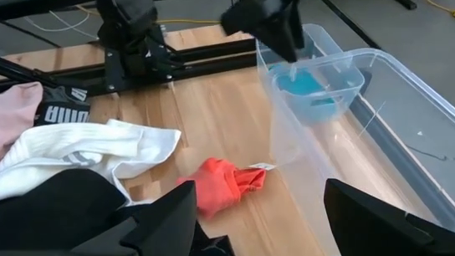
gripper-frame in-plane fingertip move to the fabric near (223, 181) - left 35 mm and down 121 mm
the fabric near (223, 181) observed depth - 368 mm
